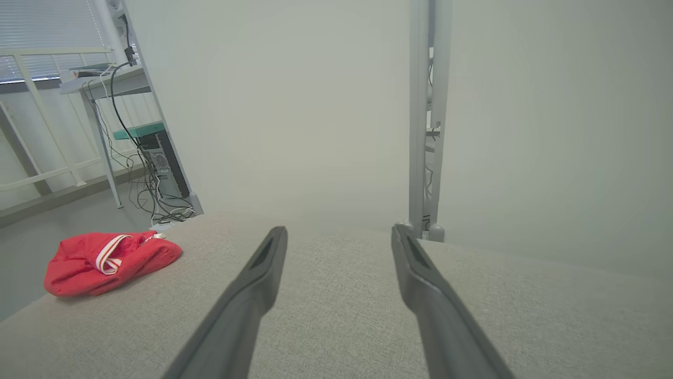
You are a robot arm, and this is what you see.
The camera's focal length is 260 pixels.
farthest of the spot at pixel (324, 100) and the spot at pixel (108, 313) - the spot at pixel (324, 100)
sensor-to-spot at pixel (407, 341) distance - 242 mm
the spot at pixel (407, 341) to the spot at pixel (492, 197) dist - 469 mm
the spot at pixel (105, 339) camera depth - 292 mm
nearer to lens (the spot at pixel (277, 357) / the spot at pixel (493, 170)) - the spot at pixel (277, 357)
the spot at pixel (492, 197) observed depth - 579 mm
